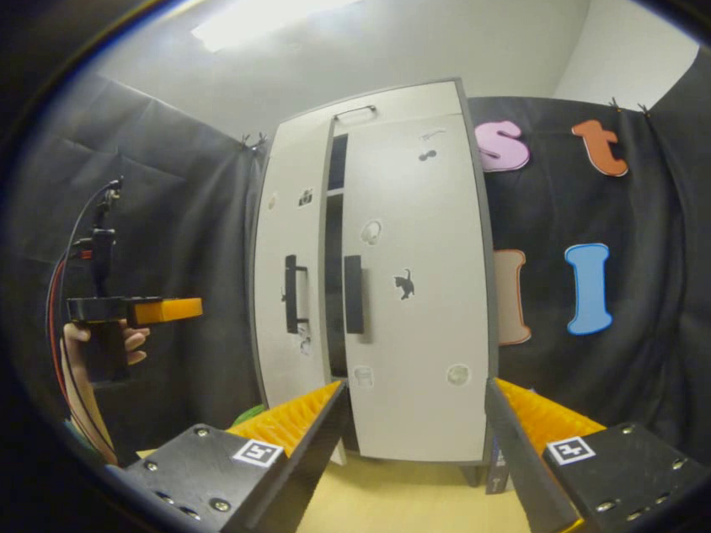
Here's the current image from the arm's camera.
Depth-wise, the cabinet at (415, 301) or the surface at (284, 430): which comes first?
Pretty sure it's the surface at (284, 430).
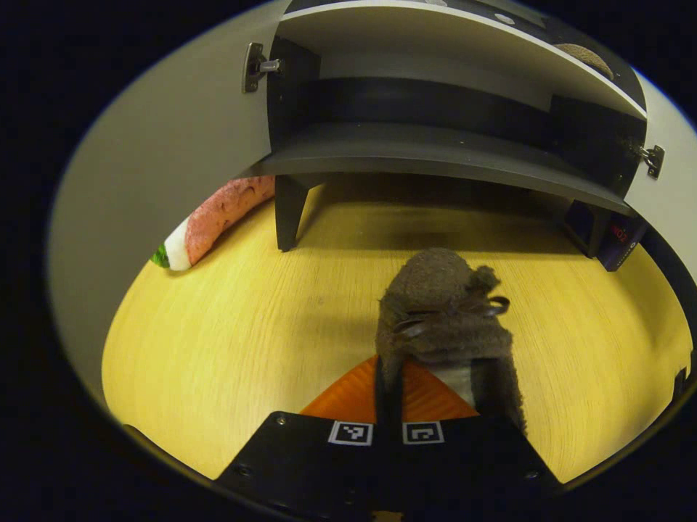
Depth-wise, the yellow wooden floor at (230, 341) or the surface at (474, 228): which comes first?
Pretty sure it's the yellow wooden floor at (230, 341).
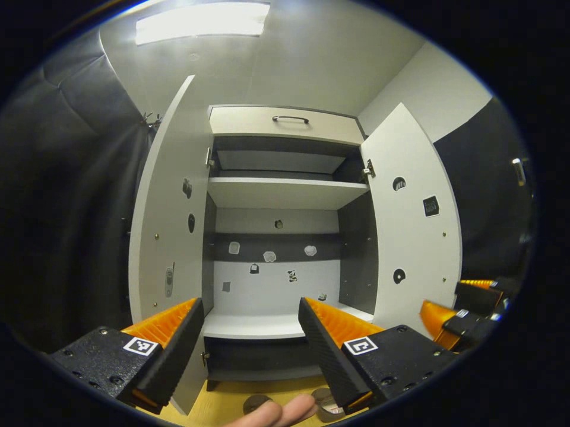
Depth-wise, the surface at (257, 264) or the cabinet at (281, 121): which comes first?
Pretty sure it's the cabinet at (281, 121).
